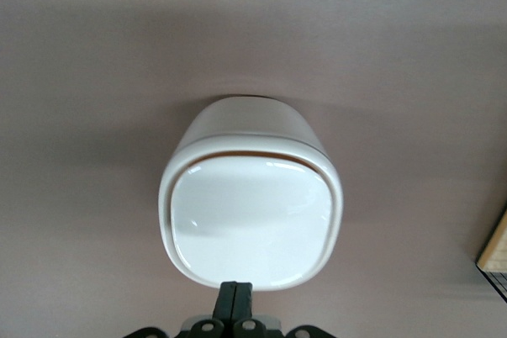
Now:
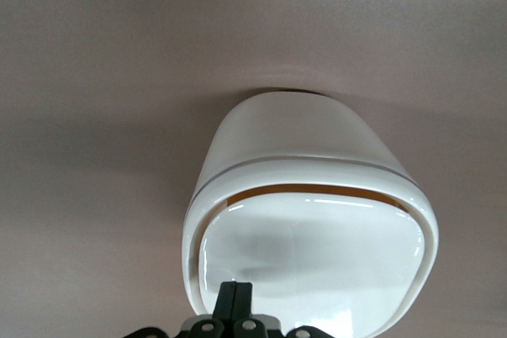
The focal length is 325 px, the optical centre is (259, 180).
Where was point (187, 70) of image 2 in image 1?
[164, 82]
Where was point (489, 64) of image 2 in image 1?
[399, 71]
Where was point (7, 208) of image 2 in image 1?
[14, 203]
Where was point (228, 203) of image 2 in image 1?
[189, 167]
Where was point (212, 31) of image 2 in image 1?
[183, 51]
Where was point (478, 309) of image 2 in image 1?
[427, 284]
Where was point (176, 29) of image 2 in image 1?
[155, 51]
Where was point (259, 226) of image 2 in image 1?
[211, 184]
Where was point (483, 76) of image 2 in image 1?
[396, 81]
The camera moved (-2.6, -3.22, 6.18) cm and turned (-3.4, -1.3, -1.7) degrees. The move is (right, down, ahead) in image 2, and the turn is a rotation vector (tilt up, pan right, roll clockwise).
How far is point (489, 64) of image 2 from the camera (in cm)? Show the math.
Same point in image 1: (399, 71)
Lens distortion: small
Corrected for the turn = (399, 71) rotated by (3.4, 1.3, 1.7) degrees = (415, 52)
Disparity in x = 415 - 489 = -74 px
Pixels from centre = 415 - 259 = 156 px
Depth = (focal length × move right - pixels from centre × move ahead) / disparity = (325 × (-2.6) - 156 × 6.18) / (-74) = (-845 - 964.08) / (-74) = -1809.08 / (-74) = 24.4 cm
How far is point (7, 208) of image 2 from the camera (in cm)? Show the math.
Same point in image 1: (14, 203)
Lens distortion: small
Corrected for the turn = (14, 203) rotated by (3.4, 1.3, 1.7) degrees = (26, 176)
Disparity in y = 176 - 208 = -32 px
Pixels from centre = 176 - 180 = -4 px
Depth = (focal length × move down - pixels from centre × move ahead) / disparity = (325 × (-3.22) - (-4) × 6.18) / (-32) = (-1046.5 - (-24.72)) / (-32) = -1021.78 / (-32) = 31.9 cm
